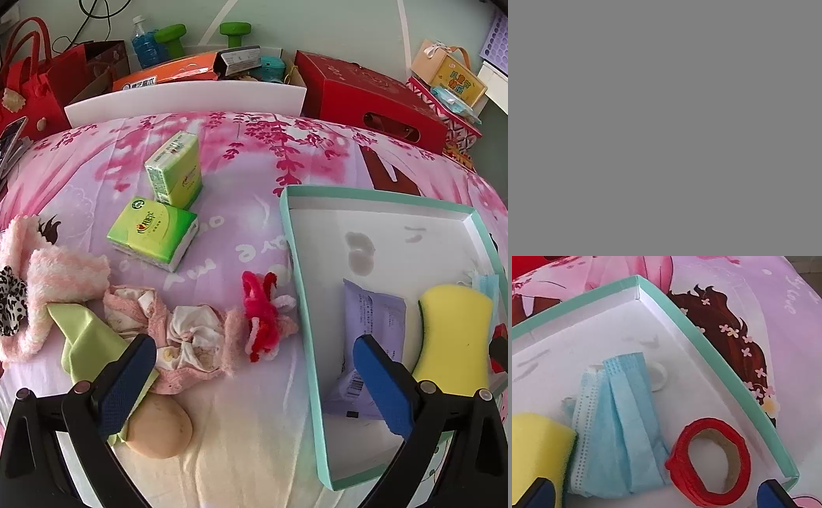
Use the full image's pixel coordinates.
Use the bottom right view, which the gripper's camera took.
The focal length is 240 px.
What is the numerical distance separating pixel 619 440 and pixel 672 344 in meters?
0.109

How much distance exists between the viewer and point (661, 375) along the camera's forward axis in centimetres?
20.1

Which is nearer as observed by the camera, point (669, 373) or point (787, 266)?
point (669, 373)

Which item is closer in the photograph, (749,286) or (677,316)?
(677,316)

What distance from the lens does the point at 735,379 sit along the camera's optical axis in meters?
0.170

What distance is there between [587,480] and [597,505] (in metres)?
0.029

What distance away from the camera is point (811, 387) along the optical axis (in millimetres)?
198

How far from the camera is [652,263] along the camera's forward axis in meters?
0.295

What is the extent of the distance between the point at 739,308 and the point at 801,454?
0.160 meters

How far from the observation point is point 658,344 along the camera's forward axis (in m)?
0.221

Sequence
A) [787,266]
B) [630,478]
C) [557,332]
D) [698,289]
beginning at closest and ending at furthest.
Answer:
1. [630,478]
2. [557,332]
3. [698,289]
4. [787,266]

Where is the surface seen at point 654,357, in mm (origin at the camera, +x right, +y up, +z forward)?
(-11, 22, 213)

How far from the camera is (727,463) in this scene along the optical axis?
16.2cm

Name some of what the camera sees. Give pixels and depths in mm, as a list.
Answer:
- tray [713,351]: 183 mm

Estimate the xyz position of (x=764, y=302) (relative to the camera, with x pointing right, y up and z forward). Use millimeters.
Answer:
(112, 93, 256)

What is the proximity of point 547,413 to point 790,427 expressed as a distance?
199 mm

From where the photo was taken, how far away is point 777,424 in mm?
177

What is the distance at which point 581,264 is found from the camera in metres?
0.303
